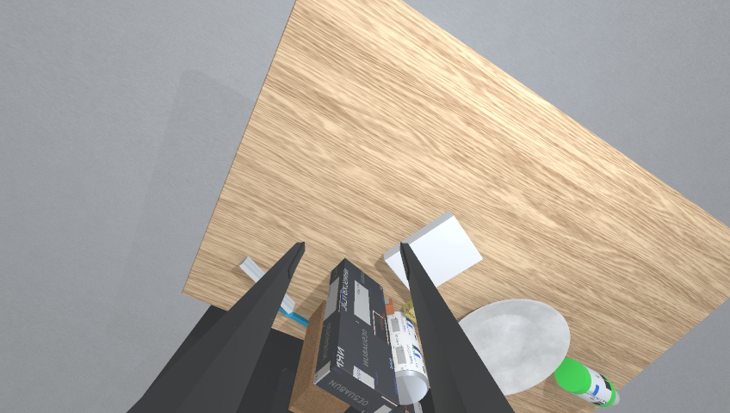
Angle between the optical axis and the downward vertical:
20 degrees
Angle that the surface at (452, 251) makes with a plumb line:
90 degrees
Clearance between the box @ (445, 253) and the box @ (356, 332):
4 centimeters
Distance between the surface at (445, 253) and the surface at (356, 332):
18 centimeters
